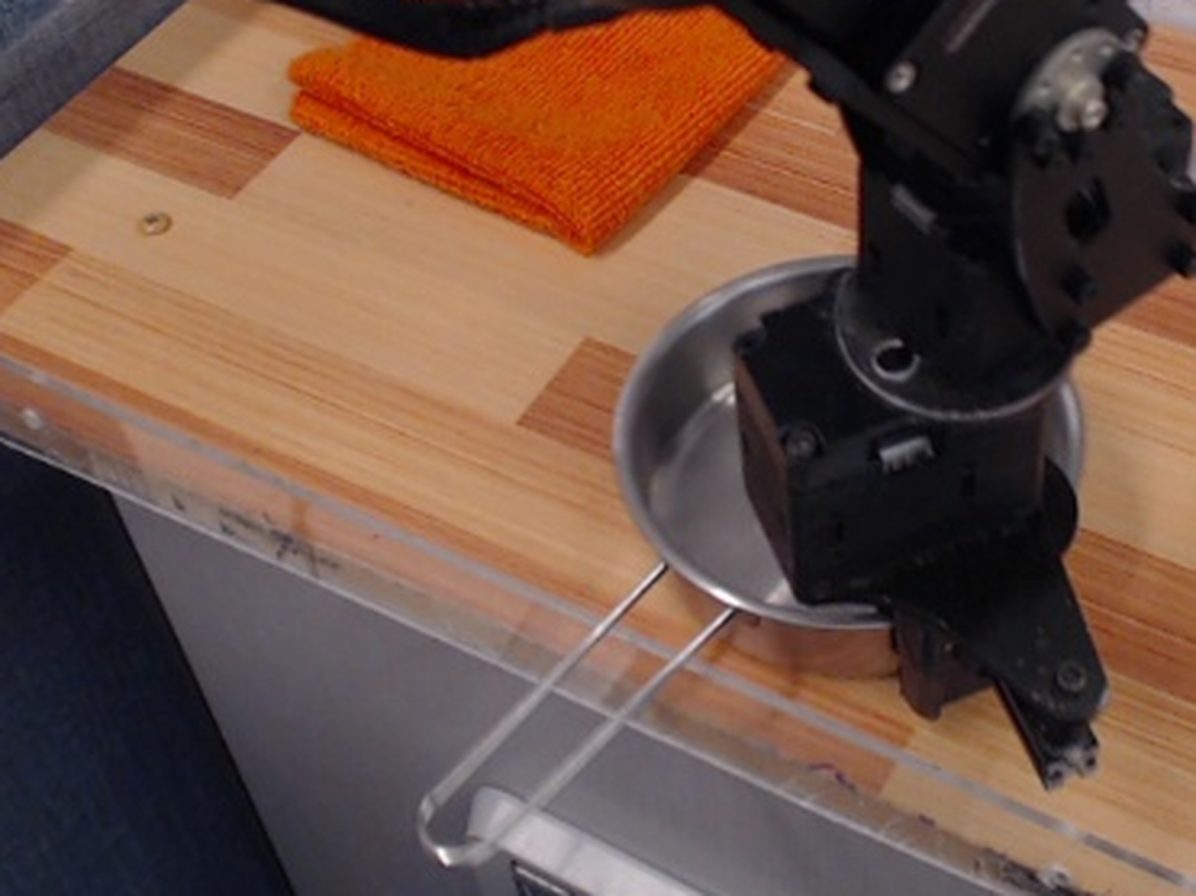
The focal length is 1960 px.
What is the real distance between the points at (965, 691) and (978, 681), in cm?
0.3
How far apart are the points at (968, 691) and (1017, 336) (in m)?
0.115
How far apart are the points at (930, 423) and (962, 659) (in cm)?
6.8
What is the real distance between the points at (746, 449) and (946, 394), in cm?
4.6
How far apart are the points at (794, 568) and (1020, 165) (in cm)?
10.3
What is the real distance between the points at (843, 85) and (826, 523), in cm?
11.2
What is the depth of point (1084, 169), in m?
0.264
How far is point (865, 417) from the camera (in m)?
0.304
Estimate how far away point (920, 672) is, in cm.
36.0
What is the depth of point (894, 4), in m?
0.231
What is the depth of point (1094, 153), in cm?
26.3
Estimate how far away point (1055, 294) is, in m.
0.283
